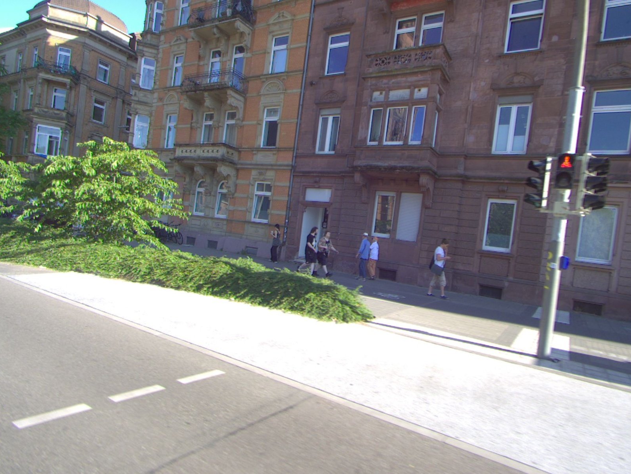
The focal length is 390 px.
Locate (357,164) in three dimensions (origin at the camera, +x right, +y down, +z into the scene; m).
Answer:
(1.69, -2.81, 15.68)

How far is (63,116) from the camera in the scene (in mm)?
33709

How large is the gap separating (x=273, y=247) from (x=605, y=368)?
44.8ft

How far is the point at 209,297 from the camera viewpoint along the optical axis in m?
8.41

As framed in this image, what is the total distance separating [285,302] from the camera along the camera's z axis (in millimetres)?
7894

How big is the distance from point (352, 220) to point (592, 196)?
455 inches

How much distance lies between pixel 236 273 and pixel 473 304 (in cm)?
743

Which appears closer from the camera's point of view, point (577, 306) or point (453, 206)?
point (577, 306)

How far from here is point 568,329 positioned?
9.21m

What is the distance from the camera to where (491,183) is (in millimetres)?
14069

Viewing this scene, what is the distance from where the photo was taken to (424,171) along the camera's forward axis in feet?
45.9

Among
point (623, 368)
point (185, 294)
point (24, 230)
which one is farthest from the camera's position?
point (24, 230)

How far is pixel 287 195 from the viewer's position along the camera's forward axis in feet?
62.9

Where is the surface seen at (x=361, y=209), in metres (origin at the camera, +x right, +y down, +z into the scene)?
(1.98, -1.14, 16.70)

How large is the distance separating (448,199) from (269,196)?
915 centimetres

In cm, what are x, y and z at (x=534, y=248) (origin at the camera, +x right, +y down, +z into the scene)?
(762, 39, 1314)

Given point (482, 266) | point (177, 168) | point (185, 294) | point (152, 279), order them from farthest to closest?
point (177, 168), point (482, 266), point (152, 279), point (185, 294)

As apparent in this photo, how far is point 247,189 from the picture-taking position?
815 inches

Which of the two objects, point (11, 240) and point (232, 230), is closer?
point (11, 240)

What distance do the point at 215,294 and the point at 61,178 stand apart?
5.22 m

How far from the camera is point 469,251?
565 inches

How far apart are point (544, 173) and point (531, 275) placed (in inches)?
319

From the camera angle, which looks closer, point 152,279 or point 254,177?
point 152,279
